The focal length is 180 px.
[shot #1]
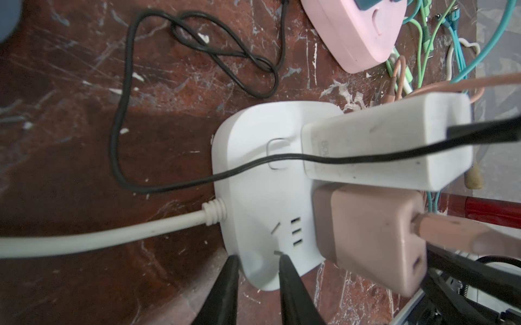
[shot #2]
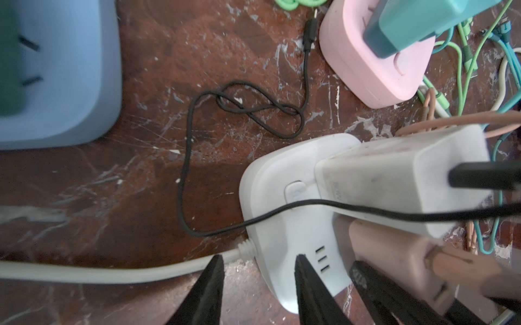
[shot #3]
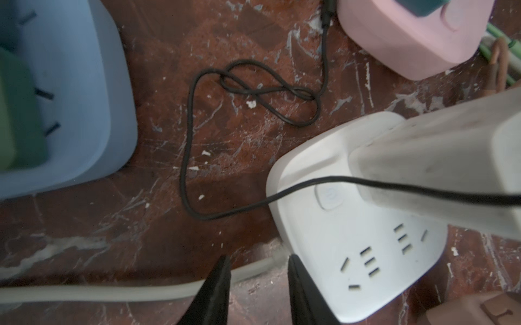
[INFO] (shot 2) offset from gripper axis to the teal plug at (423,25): Right 3.9 inches, up 4.2 inches
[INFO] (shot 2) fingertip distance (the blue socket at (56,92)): 4.4 inches
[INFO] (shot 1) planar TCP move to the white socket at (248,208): Left 0.2 inches, up 1.1 inches
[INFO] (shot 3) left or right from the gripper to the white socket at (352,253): Right
